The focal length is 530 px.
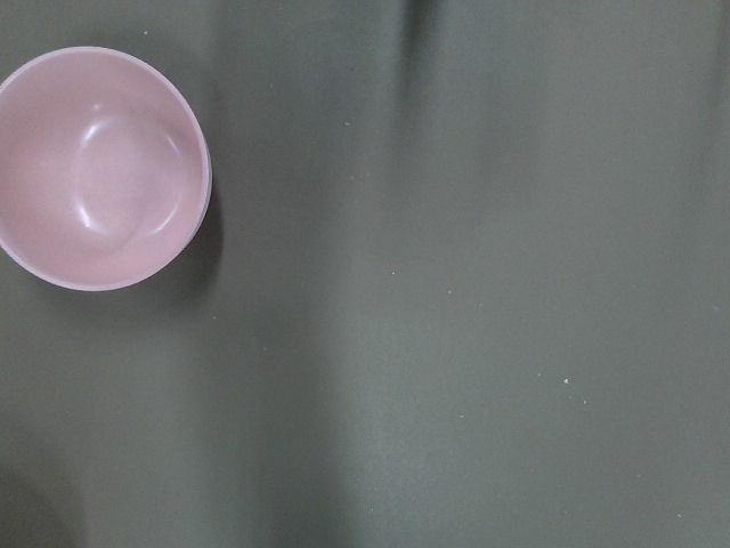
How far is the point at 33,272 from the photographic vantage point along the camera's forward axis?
1.023 feet

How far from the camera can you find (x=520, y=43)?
339 mm

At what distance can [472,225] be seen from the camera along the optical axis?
34.8 cm

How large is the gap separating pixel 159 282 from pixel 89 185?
7.9cm

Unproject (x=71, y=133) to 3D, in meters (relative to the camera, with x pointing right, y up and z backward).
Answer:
(-0.191, 0.090, -0.341)

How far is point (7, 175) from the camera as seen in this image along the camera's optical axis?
1.051 ft

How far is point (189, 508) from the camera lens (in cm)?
36.5

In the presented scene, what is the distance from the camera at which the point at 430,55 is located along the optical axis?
0.341m

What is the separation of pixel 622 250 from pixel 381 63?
0.200m

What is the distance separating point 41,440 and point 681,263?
0.450 metres

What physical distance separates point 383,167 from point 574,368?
185 millimetres

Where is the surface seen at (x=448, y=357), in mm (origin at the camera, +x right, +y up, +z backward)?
(55, -58, -355)

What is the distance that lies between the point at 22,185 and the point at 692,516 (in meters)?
0.492

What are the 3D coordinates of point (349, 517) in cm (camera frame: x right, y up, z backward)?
(-1.2, -16.9, -36.4)

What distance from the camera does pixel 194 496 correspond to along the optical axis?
36.5cm

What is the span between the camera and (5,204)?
12.50 inches

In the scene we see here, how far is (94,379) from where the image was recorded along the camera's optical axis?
361mm

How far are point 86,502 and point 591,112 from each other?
432 mm
